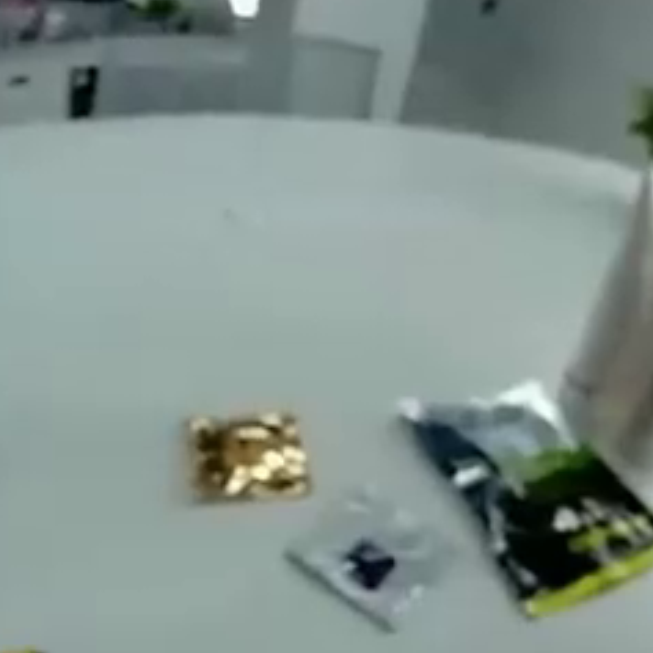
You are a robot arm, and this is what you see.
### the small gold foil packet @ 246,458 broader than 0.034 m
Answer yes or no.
yes

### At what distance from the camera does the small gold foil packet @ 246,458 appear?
The camera is 31.1 cm from the small gold foil packet @ 246,458.

